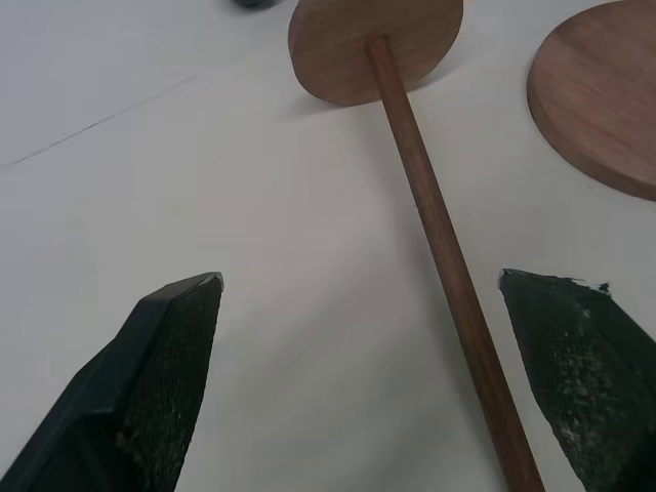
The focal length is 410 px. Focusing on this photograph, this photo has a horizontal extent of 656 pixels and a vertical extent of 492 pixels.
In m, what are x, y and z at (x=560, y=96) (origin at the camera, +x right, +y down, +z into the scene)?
(0.126, -0.082, 0.217)

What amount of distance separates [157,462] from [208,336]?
0.106ft

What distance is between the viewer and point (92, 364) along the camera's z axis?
6.3 cm

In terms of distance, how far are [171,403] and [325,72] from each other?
187 millimetres

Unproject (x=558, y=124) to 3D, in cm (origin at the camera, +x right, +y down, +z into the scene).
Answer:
(12.1, -6.5, 21.0)

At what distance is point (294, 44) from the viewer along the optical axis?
19.3cm

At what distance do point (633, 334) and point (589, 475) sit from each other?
0.026 metres

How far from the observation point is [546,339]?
0.269 ft

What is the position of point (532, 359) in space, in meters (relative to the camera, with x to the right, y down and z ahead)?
(0.045, 0.024, 0.088)

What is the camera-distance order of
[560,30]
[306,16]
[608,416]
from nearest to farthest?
[608,416] → [306,16] → [560,30]

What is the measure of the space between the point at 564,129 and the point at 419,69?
0.274 feet

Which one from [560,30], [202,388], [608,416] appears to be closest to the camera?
[608,416]

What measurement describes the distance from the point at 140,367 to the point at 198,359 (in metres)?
0.025

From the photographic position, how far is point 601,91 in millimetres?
215

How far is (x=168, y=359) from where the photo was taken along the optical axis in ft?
0.228

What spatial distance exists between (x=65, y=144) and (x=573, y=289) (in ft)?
1.008

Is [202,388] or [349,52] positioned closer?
[202,388]

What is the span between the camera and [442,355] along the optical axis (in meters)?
0.168

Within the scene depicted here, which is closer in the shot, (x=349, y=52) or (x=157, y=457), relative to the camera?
(x=157, y=457)

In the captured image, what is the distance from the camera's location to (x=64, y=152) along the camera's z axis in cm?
26.7

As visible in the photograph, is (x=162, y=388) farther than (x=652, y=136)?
No

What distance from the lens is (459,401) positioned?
158mm

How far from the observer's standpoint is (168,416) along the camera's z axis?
0.069 m
